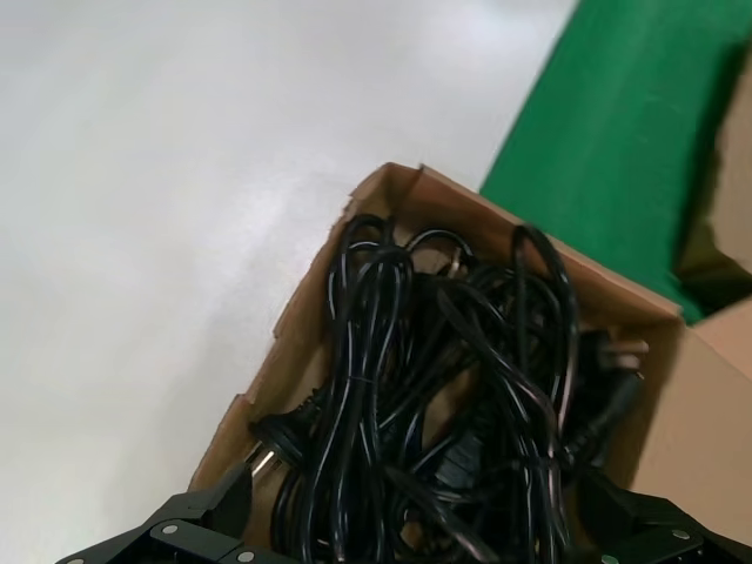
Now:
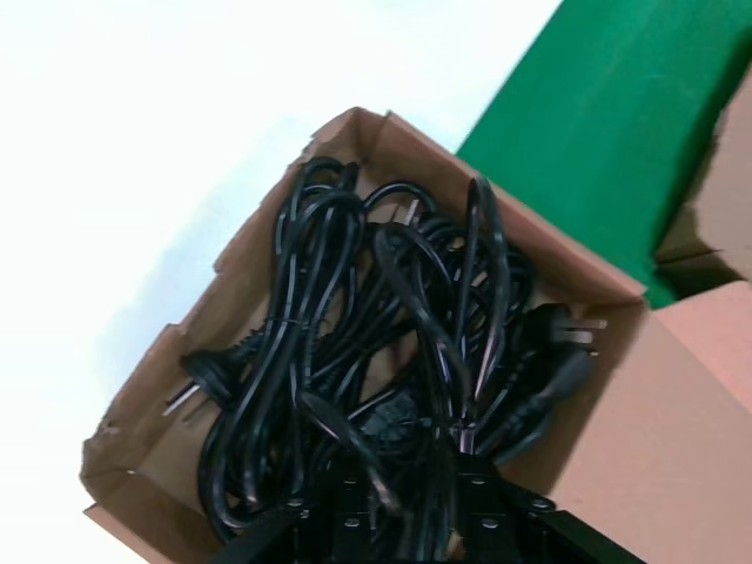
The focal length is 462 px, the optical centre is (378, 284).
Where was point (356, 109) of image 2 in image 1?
[389, 165]
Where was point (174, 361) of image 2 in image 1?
[243, 428]
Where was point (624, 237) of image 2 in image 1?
[645, 256]
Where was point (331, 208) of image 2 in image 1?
[381, 264]
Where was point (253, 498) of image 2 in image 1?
[342, 559]
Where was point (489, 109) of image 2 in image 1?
[504, 147]
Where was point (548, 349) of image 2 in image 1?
[598, 376]
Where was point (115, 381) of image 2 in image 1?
[178, 453]
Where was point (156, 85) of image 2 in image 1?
[187, 156]
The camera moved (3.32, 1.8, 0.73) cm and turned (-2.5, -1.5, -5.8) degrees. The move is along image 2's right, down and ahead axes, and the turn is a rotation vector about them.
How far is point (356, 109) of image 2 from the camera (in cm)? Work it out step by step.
In image 1: (389, 165)
Lens distortion: small
Without the rotation = (389, 165) rotated by (2.5, 1.5, 5.8) degrees = (414, 145)
Disparity in x = 414 - 356 = 58 px
Pixels from centre = 414 - 378 = 36 px
Depth = (focal length * move right - pixels from centre * move ahead) / disparity = (462 * 3.32 - 36 * 0.73) / 58 = (1533.84 - 26.28) / 58 = 1507.56 / 58 = 26.0 cm
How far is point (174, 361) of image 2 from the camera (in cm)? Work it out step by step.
In image 1: (243, 428)
Lens distortion: small
Without the rotation = (243, 428) rotated by (2.5, 1.5, 5.8) degrees = (245, 392)
Disparity in x = 245 - 174 = 71 px
Pixels from centre = 245 - 378 = -133 px
Depth = (focal length * move right - pixels from centre * move ahead) / disparity = (462 * 3.32 - (-133) * 0.73) / 71 = (1533.84 - (-97.09)) / 71 = 1630.93 / 71 = 23.0 cm
